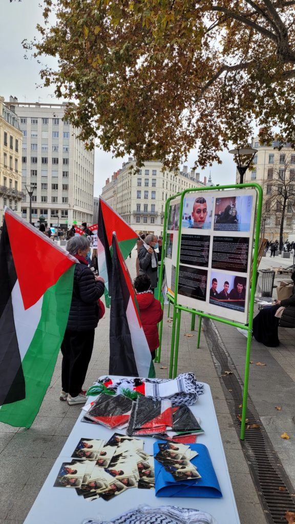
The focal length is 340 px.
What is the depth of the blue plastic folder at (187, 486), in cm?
168.0
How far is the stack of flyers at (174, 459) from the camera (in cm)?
187.5
